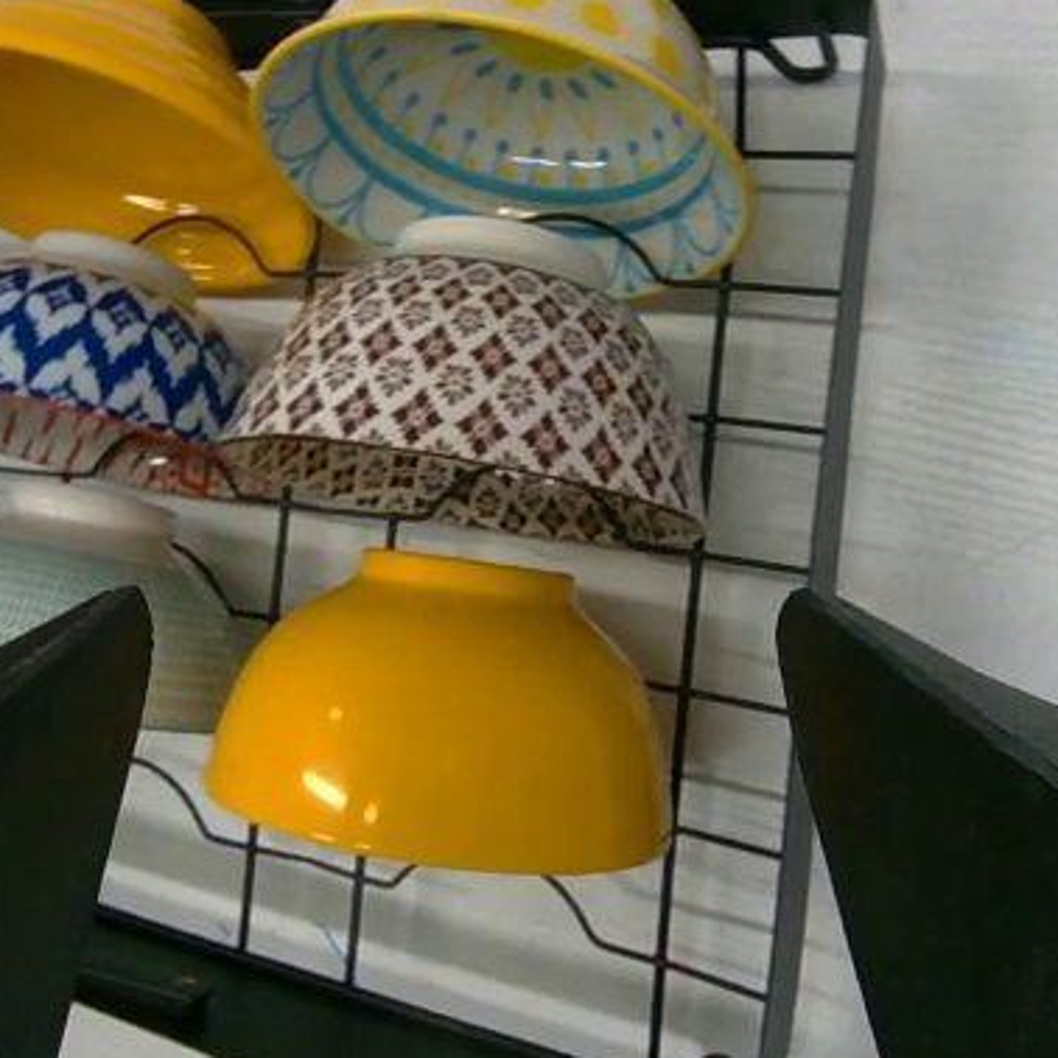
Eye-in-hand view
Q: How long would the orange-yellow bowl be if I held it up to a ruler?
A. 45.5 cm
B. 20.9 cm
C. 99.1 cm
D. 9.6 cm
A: D
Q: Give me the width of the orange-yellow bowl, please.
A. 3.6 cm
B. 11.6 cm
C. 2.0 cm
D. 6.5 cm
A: D
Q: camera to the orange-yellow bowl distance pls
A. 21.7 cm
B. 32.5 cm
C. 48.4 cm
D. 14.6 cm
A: A
